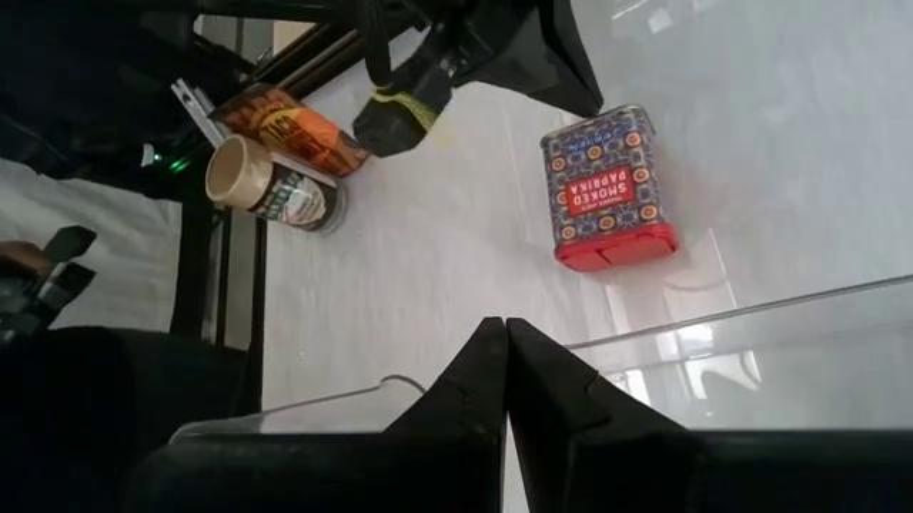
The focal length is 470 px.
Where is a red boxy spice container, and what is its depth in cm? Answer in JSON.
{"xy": [614, 230], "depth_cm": 25.4}
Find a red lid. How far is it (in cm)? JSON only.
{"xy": [638, 244], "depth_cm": 25.3}
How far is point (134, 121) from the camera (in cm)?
59.7
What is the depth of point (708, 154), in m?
0.285
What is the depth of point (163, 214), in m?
2.060
